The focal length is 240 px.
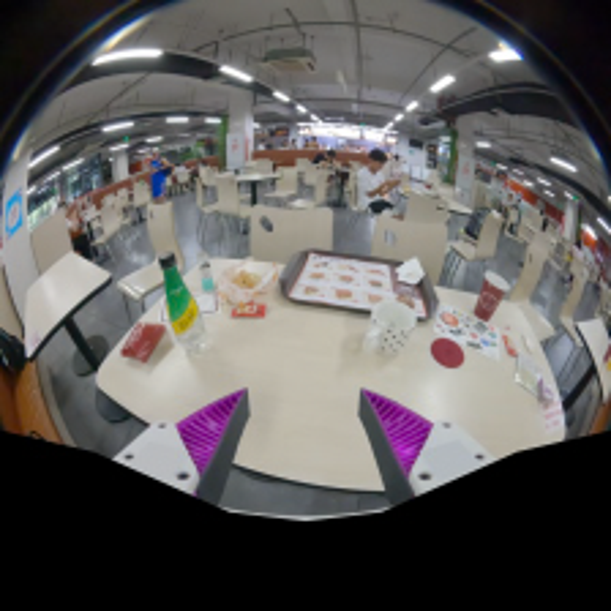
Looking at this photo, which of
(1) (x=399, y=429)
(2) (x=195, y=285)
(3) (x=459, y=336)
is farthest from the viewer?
(2) (x=195, y=285)

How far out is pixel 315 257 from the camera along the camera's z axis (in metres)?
0.793

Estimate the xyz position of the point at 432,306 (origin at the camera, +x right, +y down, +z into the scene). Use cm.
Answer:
(32.6, 0.7, 56.0)

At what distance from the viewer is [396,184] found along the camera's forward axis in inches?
86.24

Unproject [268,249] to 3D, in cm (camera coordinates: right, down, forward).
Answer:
(-16.2, -23.0, 97.8)

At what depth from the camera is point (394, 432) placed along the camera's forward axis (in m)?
0.094

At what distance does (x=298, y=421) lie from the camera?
0.348m

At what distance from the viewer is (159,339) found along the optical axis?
0.454 meters

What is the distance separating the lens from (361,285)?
2.162ft

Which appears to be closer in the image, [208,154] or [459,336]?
[459,336]

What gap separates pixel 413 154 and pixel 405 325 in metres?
7.770

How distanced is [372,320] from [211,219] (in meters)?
3.865

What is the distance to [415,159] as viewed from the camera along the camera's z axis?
5.822m

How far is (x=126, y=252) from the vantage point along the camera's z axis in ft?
8.994

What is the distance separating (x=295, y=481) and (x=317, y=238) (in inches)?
33.43

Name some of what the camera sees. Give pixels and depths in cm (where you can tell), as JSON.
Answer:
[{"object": "tray", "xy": [342, 282], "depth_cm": 66.7}, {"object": "red cup", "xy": [492, 295], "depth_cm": 49.8}, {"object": "green bottle", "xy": [178, 301], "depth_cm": 36.9}, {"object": "table", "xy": [301, 383], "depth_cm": 41.0}, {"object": "small clear bottle", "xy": [208, 287]}]

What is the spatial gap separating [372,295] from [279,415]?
39.7cm

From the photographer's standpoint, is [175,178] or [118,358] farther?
[175,178]
